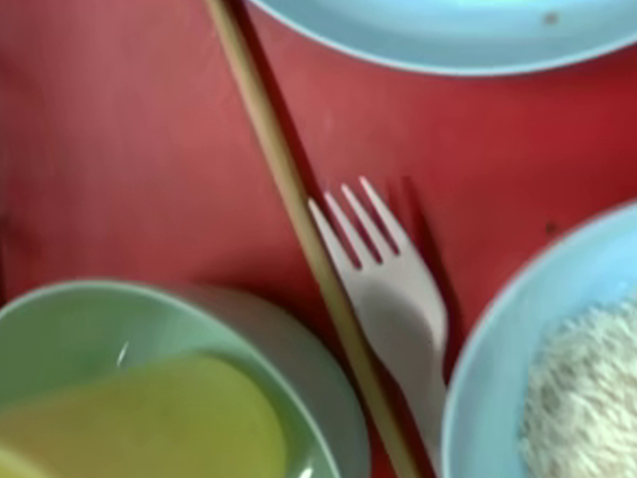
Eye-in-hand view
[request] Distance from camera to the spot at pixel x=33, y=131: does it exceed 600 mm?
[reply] no
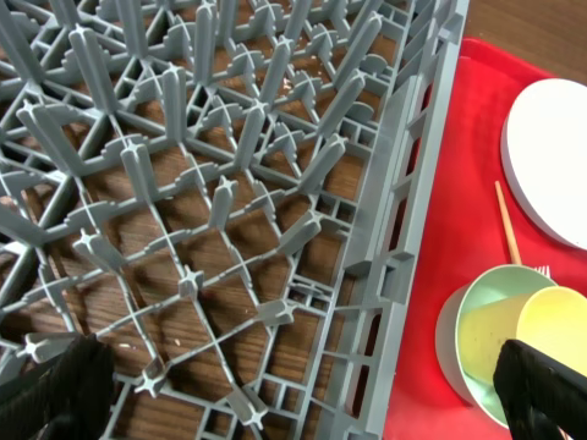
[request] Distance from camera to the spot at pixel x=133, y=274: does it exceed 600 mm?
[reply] no
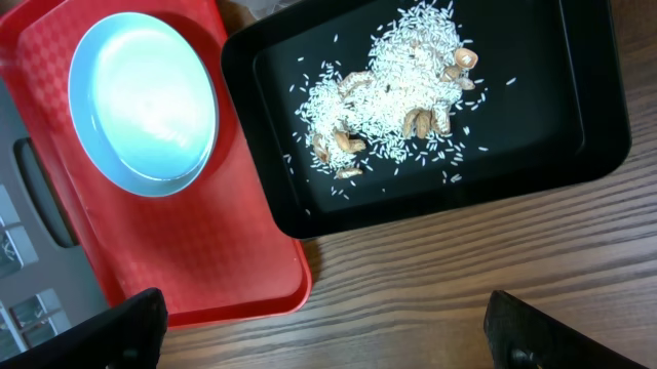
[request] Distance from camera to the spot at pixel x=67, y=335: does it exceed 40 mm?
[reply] yes
